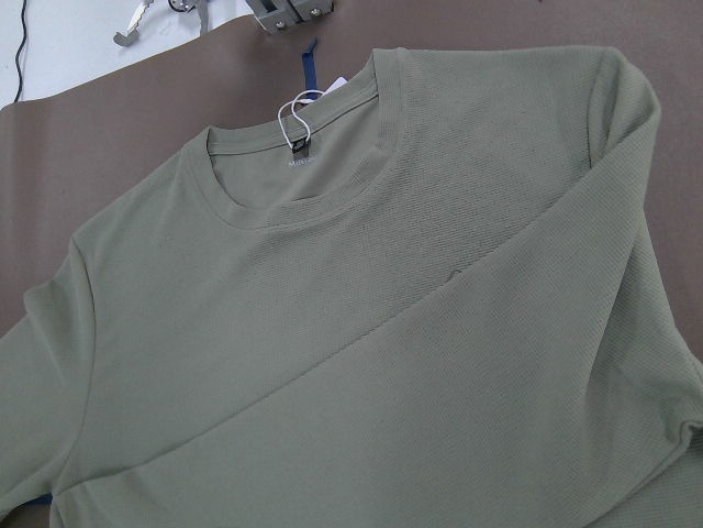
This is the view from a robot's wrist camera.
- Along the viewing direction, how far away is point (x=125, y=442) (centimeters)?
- 42.2 centimeters
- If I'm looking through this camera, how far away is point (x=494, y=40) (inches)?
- 14.9 inches
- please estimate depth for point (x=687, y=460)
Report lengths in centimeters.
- 28.0 centimeters
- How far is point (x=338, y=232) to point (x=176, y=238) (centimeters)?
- 15.5 centimeters
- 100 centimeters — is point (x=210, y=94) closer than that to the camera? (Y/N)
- Y
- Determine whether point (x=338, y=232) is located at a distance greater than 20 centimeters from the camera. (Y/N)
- Y
